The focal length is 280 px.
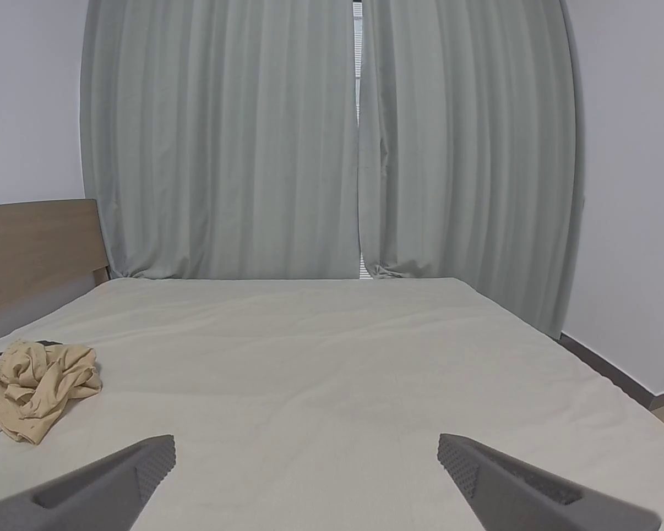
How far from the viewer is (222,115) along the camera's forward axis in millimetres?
1250

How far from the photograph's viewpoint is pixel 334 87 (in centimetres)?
128.3

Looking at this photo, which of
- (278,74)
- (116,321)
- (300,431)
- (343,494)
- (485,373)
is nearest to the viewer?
(343,494)

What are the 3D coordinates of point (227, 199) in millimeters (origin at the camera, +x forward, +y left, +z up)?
(1371, 522, 340)

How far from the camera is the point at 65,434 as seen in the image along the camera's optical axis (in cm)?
33.3

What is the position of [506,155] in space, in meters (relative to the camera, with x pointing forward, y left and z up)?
(1.339, -0.911, 0.584)

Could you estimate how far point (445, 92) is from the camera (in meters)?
1.28

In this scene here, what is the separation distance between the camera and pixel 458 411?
48.1cm

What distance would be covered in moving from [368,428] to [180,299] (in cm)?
96.3

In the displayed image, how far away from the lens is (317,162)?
4.454ft

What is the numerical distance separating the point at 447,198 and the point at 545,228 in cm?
62.0

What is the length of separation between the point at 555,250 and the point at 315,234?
140.8 centimetres

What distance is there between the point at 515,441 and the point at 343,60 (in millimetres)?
1579

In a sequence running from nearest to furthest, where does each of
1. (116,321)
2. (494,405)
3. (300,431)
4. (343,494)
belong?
(343,494) → (300,431) → (494,405) → (116,321)

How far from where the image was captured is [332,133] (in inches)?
52.40

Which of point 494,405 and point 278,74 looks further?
point 278,74

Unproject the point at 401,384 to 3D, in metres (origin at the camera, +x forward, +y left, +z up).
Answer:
(0.574, -0.152, -0.253)

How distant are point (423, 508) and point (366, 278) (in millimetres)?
1255

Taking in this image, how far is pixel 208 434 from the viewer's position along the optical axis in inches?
16.04

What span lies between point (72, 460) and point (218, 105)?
148.6 cm

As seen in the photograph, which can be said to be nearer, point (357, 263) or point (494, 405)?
point (494, 405)

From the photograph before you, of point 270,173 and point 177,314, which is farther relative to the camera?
point 270,173

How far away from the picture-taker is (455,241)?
1495 millimetres
